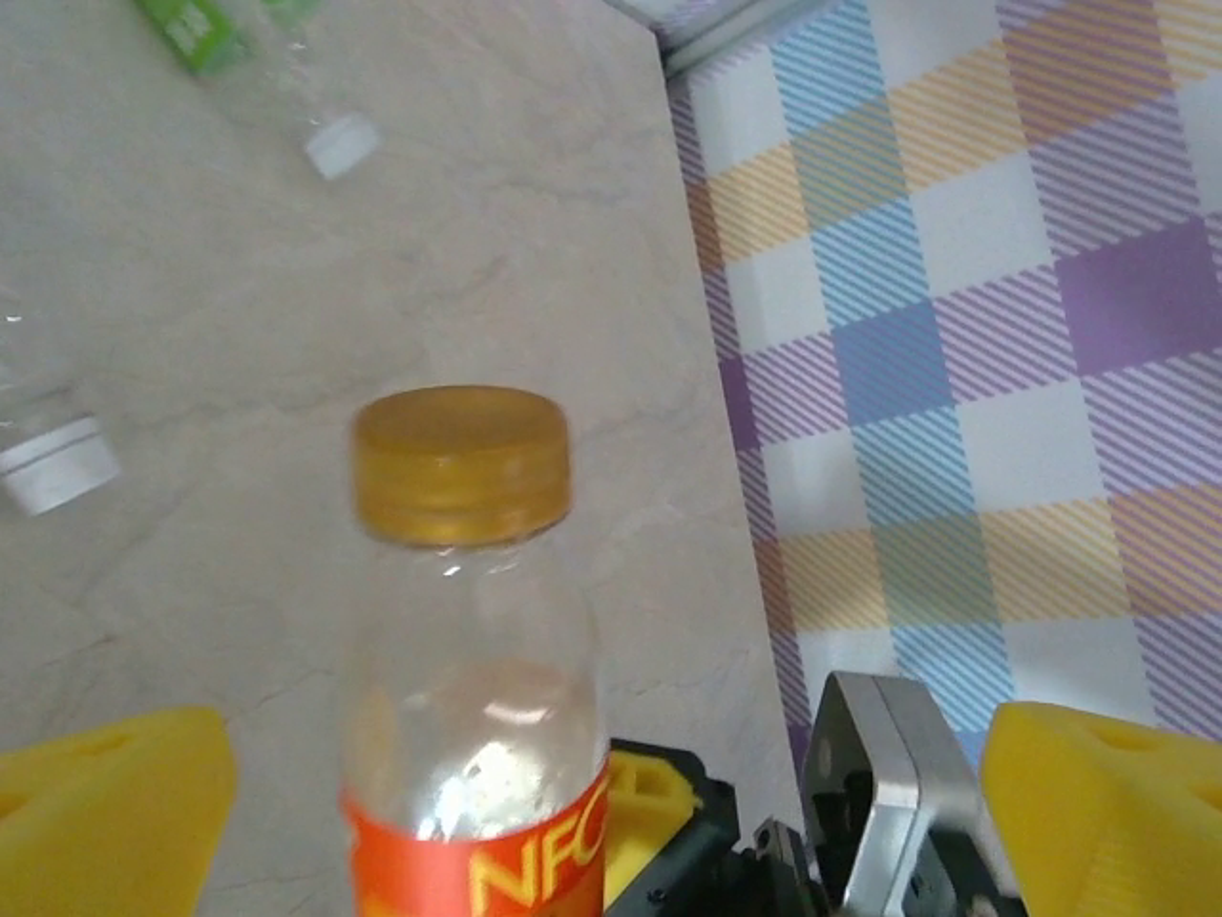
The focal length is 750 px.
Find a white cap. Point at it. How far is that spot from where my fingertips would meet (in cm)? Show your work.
Where the fingertips would meet: at (606, 744), depth ≈ 9.3 cm
White cap: at (58, 467), depth ≈ 23.1 cm
Ahead = object depth − fingertip depth = 23.1 − 9.3 = 13.8 cm
Right of the fingertips ≈ -17.0 cm
Down from the fingertips ≈ -3.3 cm
Distance = √(ahead² + right² + down²) = √(13.8² + (-17.0)² + (-3.3)²) = 22.1 cm
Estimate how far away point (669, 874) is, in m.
0.211
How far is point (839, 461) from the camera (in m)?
0.660
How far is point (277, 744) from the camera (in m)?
0.311
